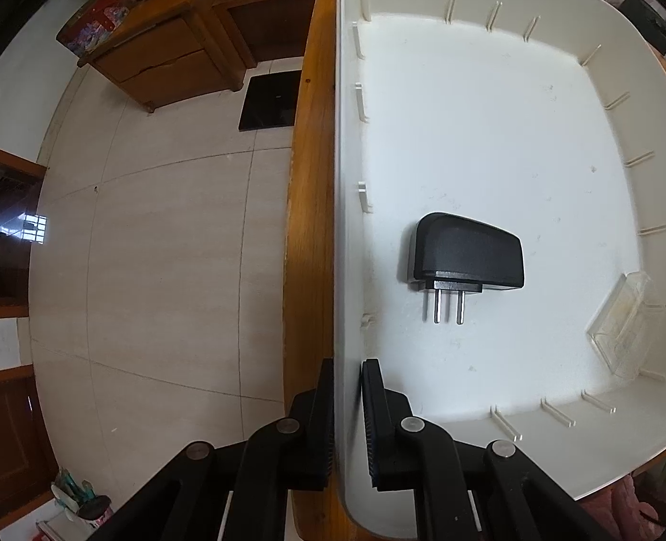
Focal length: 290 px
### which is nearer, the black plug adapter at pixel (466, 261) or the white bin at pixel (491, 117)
black plug adapter

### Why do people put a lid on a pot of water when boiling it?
A lid traps heat and steam, so the water boils faster.

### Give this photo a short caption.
Gripper near a black plug adapter in a white bin

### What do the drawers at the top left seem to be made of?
Brown wood

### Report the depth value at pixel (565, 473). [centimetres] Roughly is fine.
7

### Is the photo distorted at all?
Yes, the wide-angle lens makes straight lines look curved, especially near the edges.

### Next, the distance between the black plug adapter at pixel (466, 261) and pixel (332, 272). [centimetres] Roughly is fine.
7

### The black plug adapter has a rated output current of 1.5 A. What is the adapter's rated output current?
The adapter's rated output current is 1.5 A.

